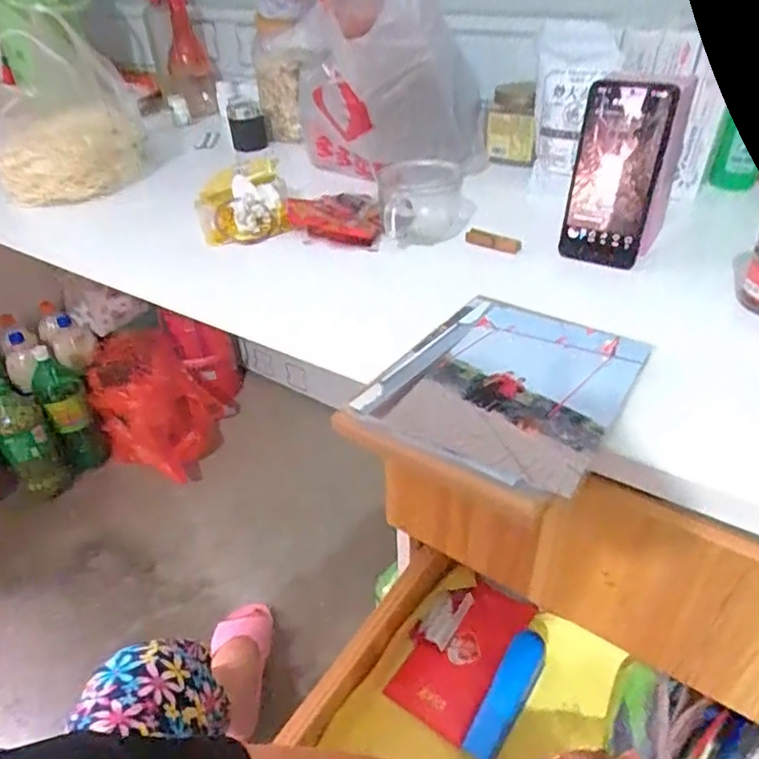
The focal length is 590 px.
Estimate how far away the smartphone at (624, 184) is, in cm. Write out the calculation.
Edges: (645, 78), (606, 267)
Physical size parallel to the image plane ≈ 18.6 cm
Size in pixels = √((645 − 606)² + (267 − 78)²) = 193 px
Distance from the camera = focal length × physical size ÷ size in pixels = 590 × 18.6 ÷ 193 = 56.9 cm
